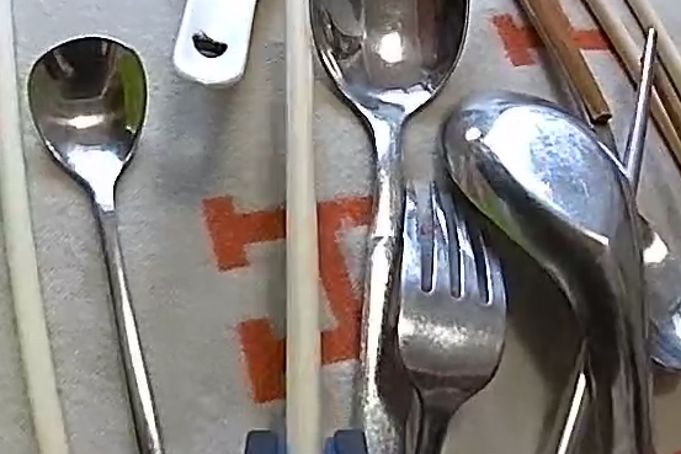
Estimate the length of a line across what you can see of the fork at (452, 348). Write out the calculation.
Physical size: about 2.0 cm
Opposite edges: (395, 348), (503, 348)
Size in the image = 503 - 395 = 108 px
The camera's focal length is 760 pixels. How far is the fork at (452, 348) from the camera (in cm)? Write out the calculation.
Depth = focal length * physical size / size in the image = 760 * 2.0 / 108 = 14.1 cm
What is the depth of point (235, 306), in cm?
15.1
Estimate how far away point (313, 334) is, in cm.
13.4
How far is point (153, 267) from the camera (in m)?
0.152
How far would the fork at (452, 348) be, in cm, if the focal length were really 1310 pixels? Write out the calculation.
Depth = focal length * physical size / size in the image = 1310 * 2.0 / 108 = 24.3 cm
